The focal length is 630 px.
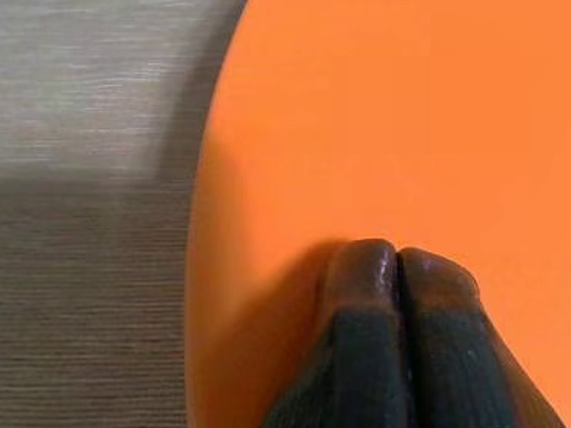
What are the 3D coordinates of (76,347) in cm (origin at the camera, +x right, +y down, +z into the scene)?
(-4.8, 3.1, 14.7)

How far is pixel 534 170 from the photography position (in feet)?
0.367

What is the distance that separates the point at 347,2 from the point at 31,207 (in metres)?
0.108

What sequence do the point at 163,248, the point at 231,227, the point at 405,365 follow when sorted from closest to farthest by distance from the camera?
the point at 405,365 < the point at 231,227 < the point at 163,248

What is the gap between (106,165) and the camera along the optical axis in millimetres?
187

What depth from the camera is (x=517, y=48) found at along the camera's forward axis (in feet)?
0.406

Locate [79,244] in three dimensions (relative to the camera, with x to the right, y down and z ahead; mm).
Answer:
(-54, 8, 168)

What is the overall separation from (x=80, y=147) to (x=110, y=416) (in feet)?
0.294

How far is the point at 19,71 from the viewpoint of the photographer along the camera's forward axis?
22.3 cm

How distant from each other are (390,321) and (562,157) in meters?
0.063

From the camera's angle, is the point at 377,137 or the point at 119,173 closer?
the point at 377,137

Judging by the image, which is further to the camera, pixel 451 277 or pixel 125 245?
pixel 125 245

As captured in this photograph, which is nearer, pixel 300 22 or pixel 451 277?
pixel 451 277

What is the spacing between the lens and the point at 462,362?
0.063m

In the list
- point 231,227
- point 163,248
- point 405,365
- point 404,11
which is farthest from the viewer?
point 163,248

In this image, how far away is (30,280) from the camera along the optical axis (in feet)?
0.531

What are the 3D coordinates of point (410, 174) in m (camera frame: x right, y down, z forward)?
(0.022, -0.007, 0.111)

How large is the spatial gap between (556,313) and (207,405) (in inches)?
2.26

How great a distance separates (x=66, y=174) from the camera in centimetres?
18.7

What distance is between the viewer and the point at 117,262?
0.163m

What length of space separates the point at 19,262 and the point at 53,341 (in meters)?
0.028

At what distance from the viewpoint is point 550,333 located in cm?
9.7

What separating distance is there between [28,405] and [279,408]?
0.311 ft
